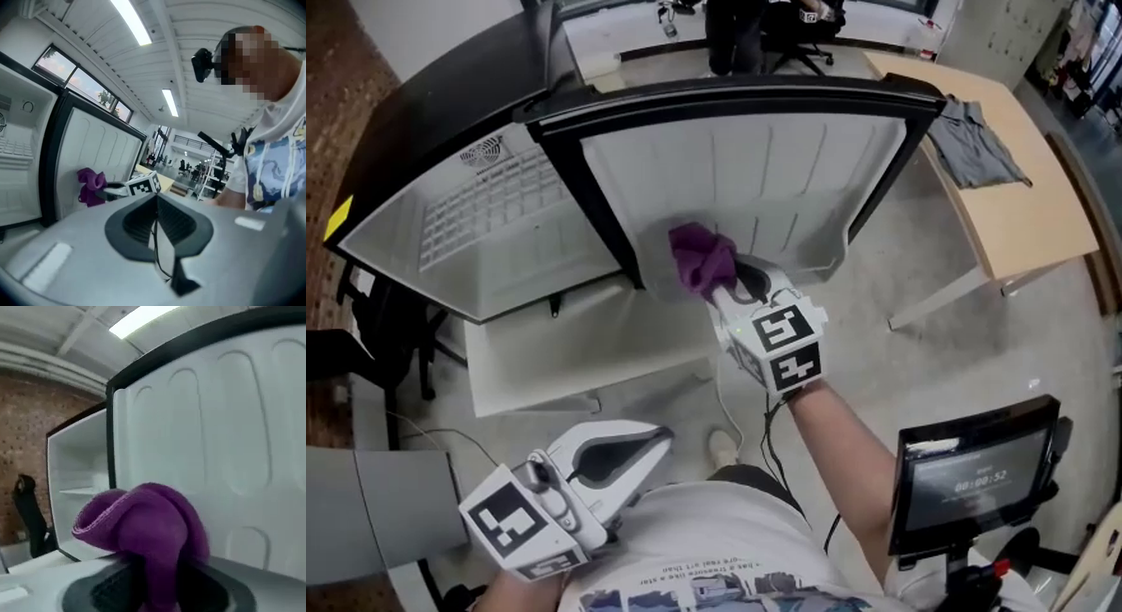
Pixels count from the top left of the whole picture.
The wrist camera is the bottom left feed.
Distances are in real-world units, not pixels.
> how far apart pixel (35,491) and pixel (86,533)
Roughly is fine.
Approx. 1975 millimetres
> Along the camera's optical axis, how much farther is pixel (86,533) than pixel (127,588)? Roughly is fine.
Approx. 27 millimetres
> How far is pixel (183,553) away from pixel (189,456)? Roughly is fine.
Approx. 91 millimetres
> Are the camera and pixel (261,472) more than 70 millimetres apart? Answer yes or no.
Yes
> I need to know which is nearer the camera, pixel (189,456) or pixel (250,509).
Pixel (250,509)
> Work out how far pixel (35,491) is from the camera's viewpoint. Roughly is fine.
Approx. 1446 millimetres
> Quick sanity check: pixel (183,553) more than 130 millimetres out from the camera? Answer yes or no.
No
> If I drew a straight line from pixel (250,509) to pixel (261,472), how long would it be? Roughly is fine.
Approx. 34 millimetres
